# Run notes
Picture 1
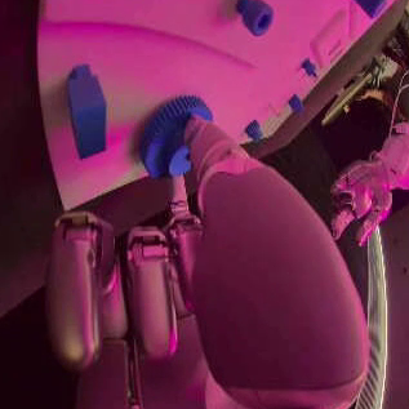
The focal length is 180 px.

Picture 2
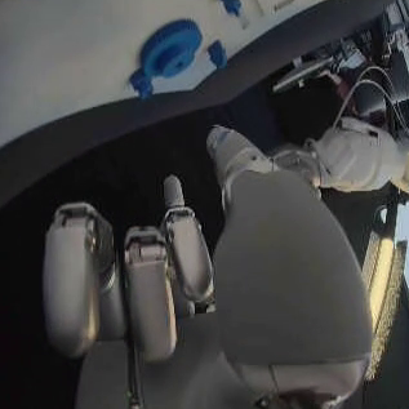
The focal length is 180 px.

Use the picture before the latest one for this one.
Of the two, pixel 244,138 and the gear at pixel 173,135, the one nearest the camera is the gear at pixel 173,135.
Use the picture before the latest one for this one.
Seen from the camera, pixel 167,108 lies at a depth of 4.4 inches.
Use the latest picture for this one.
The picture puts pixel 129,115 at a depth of 10.2 inches.
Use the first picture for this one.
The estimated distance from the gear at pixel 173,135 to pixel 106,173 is 2.2 inches.
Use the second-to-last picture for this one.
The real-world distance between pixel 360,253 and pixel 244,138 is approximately 91.0 inches.
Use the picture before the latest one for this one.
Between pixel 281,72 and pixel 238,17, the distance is 4.8 inches.
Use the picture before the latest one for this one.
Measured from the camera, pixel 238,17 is 2.7 inches away.
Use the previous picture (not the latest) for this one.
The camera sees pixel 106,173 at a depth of 4.8 inches.
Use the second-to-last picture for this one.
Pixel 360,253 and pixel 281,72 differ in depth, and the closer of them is pixel 281,72.
